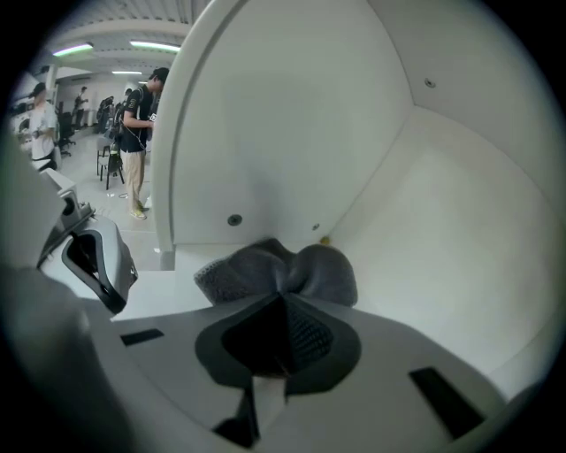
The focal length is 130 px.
In terms of depth, which comes first from the camera: point (338, 214) or point (407, 200)?

point (407, 200)

What distance is point (340, 182) from the camera at?

0.169 m

Camera-to-point (212, 159) range?

0.082 m

What's the spatial distance between point (407, 200) and point (212, 159)?

0.241 m

Range to point (217, 141)?

0.076 m

Estimate the distance from the camera to point (178, 190).

0.083 m

Tell me how far into the scene point (383, 211) sits, measured from the camera.

0.181 m

